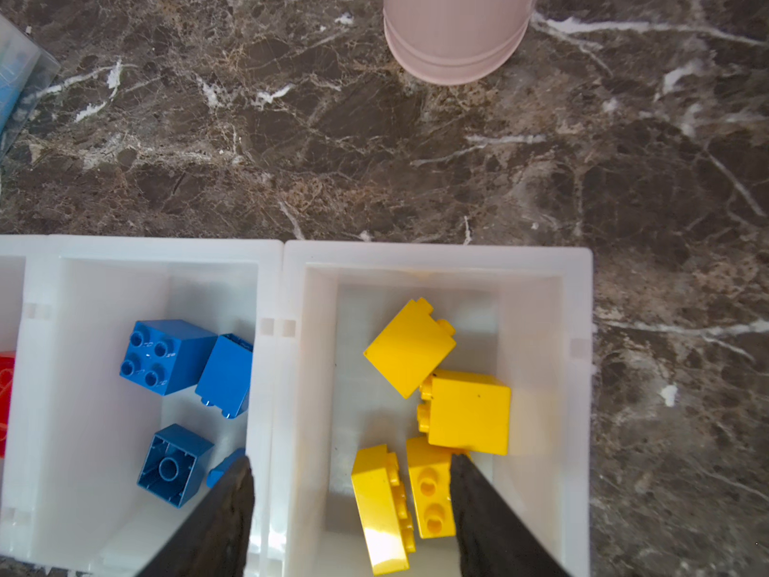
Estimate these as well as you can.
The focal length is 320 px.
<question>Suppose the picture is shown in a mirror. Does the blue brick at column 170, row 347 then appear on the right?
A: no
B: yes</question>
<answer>B</answer>
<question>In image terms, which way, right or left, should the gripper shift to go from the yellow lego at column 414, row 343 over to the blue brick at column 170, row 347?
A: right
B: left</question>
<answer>B</answer>
